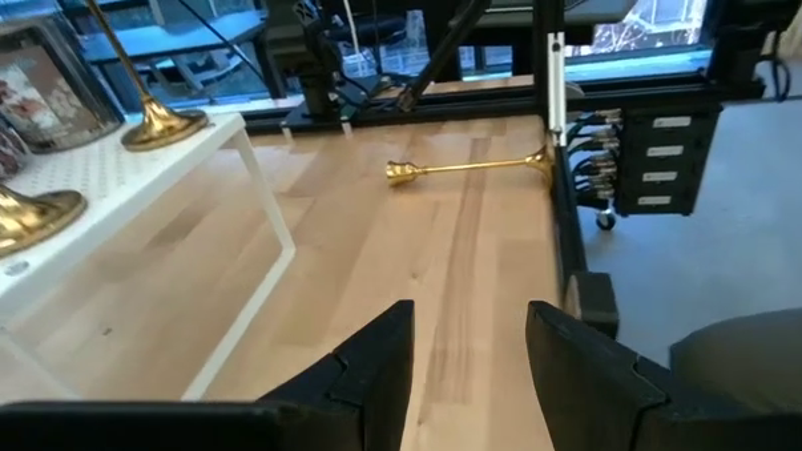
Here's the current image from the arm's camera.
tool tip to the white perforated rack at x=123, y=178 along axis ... 19.4 centimetres
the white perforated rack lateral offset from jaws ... 22.2 centimetres left
